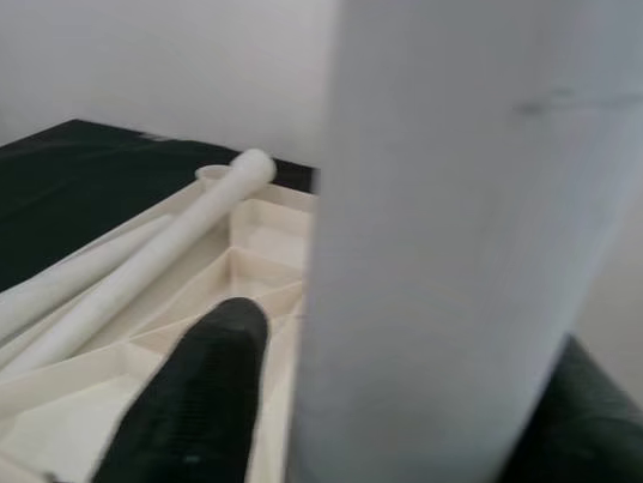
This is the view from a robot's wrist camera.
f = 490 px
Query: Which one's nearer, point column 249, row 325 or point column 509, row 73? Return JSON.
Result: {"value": "point column 509, row 73"}
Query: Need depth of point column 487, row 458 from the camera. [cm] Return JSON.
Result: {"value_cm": 6.2}
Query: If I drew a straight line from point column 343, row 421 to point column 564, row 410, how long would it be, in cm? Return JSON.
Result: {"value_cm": 2.8}
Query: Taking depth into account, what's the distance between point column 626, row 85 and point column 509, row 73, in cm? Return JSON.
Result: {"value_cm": 1.2}
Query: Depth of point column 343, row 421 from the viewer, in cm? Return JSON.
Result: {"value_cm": 6.1}
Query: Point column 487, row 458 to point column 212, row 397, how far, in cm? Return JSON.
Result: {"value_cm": 3.8}
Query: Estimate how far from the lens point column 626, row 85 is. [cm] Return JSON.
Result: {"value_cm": 4.8}
